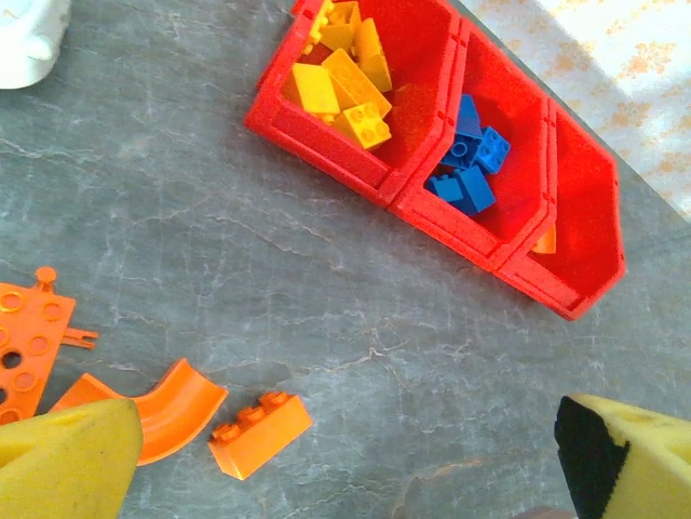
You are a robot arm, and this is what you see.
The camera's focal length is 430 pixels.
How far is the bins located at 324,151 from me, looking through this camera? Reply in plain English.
The bins located at 324,151 sits about 293 mm away.
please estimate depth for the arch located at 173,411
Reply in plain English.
It's about 219 mm away.
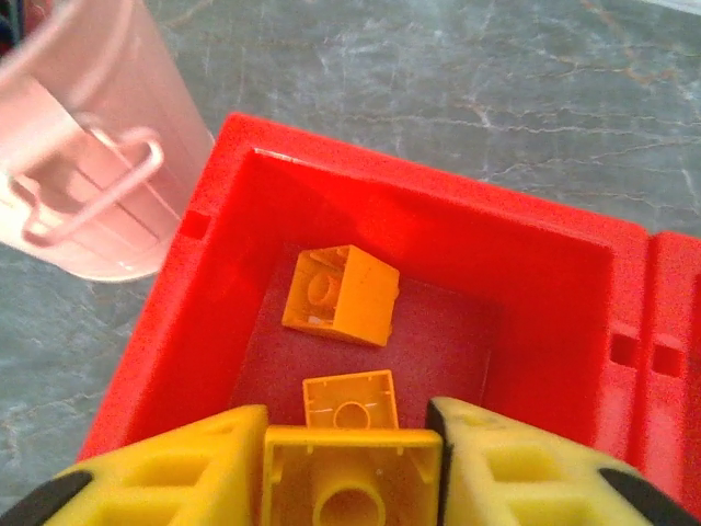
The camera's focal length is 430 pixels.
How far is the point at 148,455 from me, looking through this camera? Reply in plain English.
The point at 148,455 sits about 70 mm away.
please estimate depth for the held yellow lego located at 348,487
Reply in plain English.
It's about 76 mm away.
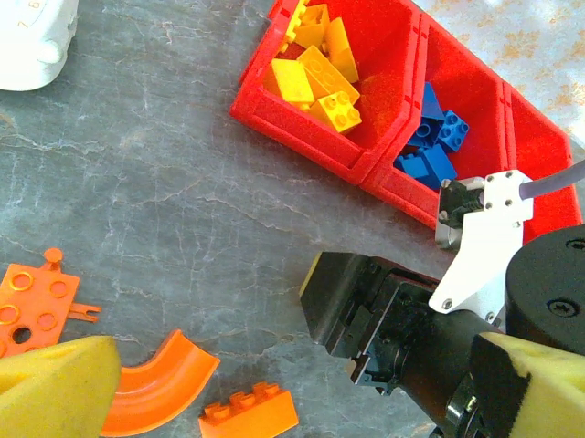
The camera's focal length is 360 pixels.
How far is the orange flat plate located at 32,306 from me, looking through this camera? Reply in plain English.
The orange flat plate located at 32,306 sits about 174 mm away.
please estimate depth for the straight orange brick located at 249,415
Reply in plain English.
It's about 197 mm away.
